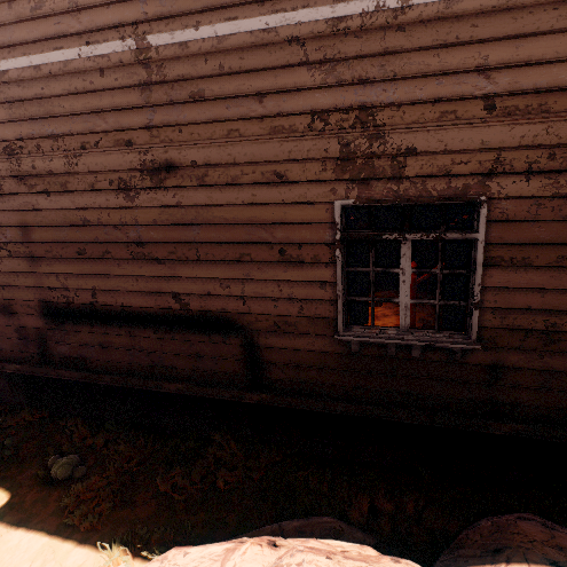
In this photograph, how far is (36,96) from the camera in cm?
441

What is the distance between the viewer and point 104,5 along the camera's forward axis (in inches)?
150

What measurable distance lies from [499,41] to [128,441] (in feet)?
21.1

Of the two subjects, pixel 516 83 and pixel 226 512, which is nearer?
pixel 516 83

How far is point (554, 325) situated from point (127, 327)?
4.99 m

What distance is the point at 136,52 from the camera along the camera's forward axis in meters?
3.85

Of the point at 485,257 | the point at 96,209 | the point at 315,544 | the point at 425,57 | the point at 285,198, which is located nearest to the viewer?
the point at 315,544

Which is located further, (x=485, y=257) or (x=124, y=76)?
(x=124, y=76)

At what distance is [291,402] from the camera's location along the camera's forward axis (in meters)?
4.50

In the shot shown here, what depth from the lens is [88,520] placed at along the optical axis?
4306mm

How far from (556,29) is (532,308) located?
2.37 metres

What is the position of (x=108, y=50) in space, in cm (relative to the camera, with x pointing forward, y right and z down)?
(394, -185, -248)

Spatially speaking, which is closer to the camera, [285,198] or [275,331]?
[285,198]

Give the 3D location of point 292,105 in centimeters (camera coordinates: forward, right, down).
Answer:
(351, 10, -174)

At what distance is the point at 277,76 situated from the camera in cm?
348

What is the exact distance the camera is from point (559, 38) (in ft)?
8.83

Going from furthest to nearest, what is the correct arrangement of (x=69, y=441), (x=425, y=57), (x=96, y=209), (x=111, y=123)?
(x=69, y=441), (x=96, y=209), (x=111, y=123), (x=425, y=57)

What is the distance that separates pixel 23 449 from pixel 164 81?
5.43 metres

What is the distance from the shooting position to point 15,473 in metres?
5.21

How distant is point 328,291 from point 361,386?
120cm

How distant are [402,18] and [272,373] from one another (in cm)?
390

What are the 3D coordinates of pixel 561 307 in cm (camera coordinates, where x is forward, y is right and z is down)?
(328, 263, 22)

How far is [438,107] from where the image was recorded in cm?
312
